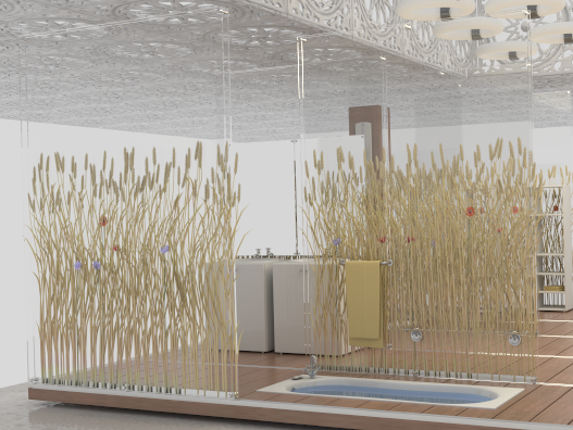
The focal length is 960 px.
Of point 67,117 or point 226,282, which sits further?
point 67,117

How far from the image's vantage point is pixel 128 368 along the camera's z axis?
267 inches

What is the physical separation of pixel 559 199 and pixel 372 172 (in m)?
5.01

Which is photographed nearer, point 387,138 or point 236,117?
point 387,138

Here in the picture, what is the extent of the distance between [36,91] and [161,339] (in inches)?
82.3

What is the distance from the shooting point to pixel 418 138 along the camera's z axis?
705cm

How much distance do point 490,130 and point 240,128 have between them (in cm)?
310

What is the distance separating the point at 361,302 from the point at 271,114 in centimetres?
257

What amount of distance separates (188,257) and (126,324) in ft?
2.35

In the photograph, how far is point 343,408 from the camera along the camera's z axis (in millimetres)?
6006

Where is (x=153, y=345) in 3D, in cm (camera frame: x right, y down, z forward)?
(-92, 91, 668)

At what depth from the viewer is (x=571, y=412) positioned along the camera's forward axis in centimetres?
572

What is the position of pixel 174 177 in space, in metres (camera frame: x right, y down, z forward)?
(-0.76, -0.25, 6.57)

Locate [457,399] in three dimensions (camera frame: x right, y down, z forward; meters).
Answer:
(1.14, 1.24, 6.44)

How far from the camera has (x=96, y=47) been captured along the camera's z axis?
6.88 m

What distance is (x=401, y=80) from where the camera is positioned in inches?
280

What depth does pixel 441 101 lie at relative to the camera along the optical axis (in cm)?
695

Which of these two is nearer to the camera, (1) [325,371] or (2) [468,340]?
(2) [468,340]

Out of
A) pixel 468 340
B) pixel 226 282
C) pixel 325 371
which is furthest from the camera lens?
pixel 325 371

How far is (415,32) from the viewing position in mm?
7042

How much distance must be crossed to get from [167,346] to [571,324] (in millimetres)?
5077

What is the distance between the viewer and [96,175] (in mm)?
6901

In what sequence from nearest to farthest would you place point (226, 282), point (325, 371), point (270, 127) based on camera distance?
point (226, 282) < point (325, 371) < point (270, 127)
